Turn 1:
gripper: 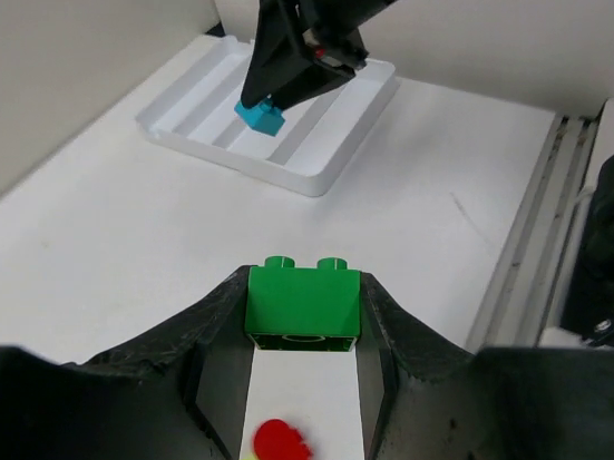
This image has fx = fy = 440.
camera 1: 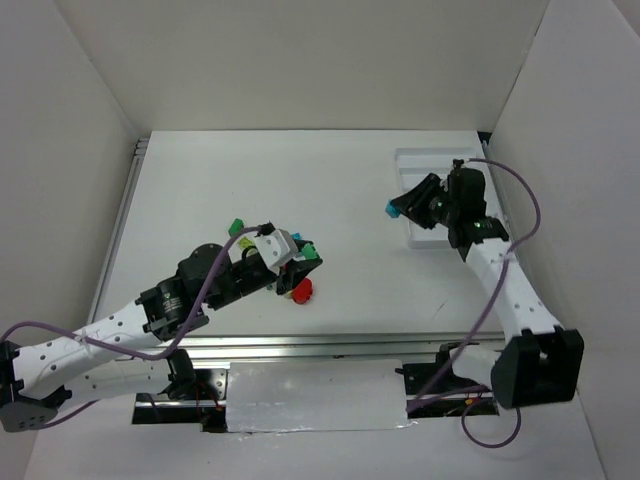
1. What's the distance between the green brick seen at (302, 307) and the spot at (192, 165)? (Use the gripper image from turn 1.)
It's about 23.1 inches.
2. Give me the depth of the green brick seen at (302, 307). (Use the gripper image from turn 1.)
Roughly 4.8 inches from the viewpoint.
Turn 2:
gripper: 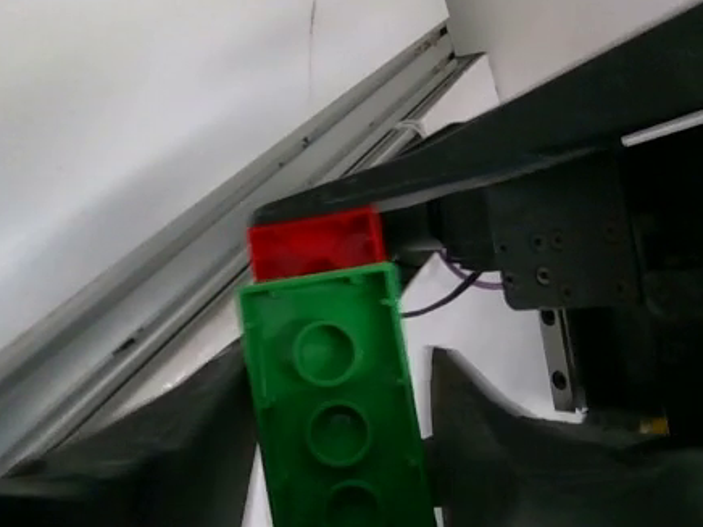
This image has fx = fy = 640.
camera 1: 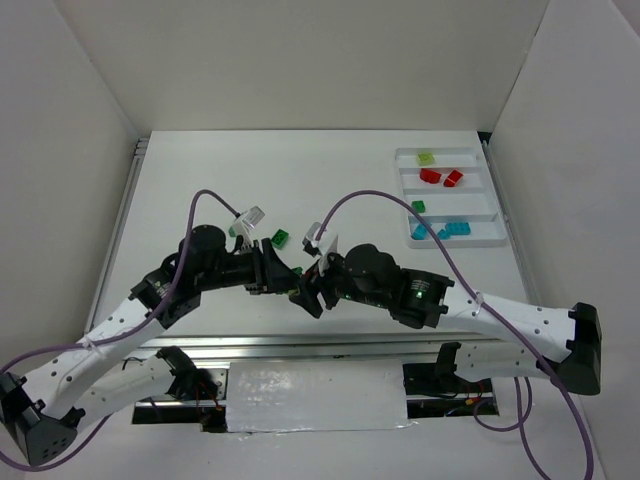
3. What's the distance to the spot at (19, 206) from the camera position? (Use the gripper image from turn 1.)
26.3 inches.
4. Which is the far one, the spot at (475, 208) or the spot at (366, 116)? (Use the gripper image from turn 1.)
Farther: the spot at (366, 116)
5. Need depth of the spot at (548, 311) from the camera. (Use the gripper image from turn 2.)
Roughly 7.6 inches from the viewpoint.
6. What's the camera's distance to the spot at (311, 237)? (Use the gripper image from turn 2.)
Approximately 6.0 inches.
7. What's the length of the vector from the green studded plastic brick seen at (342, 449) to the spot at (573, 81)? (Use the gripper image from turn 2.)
Somewhere around 3.5 inches.
